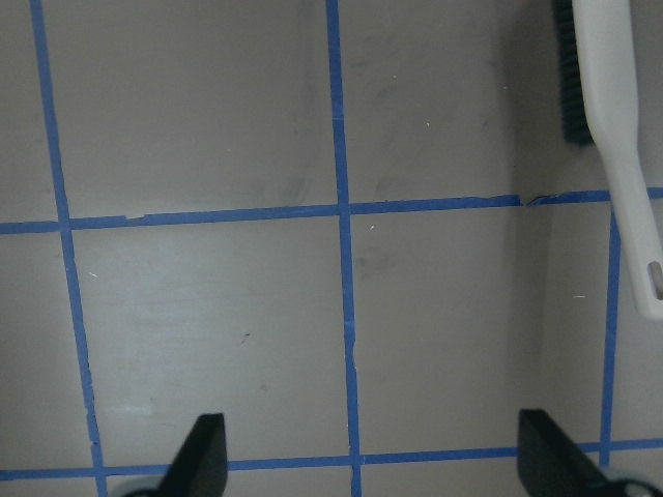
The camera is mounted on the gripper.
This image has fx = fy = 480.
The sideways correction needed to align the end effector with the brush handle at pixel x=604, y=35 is 0.183m to the right.
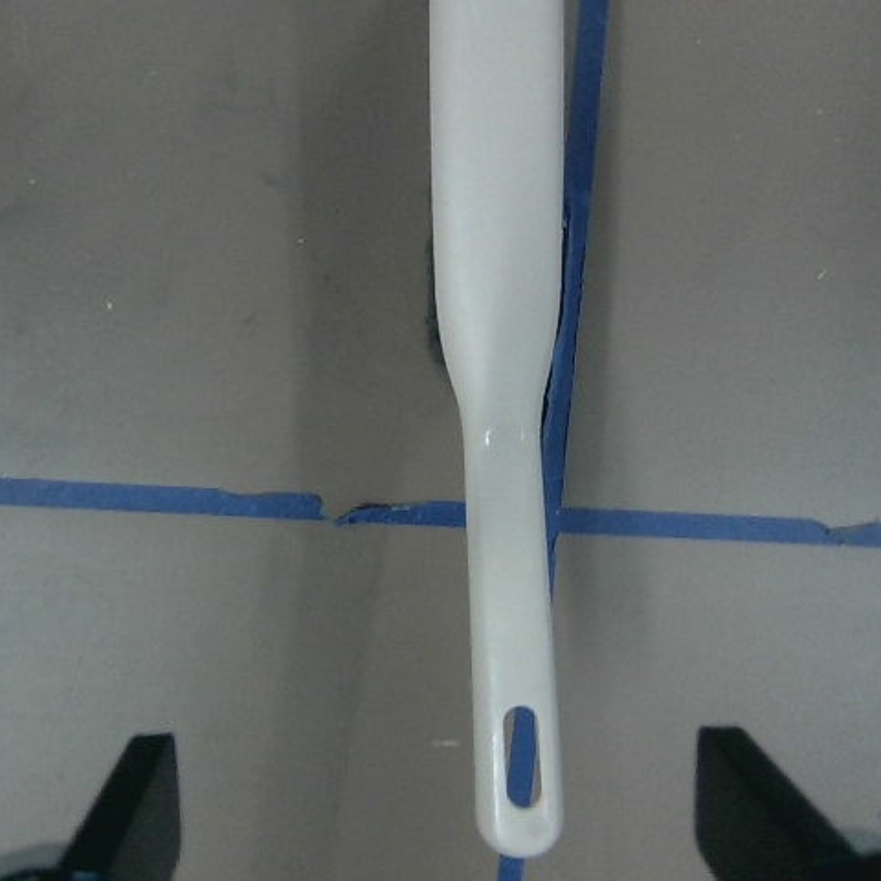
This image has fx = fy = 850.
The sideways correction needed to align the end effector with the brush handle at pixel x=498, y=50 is 0.024m to the right.
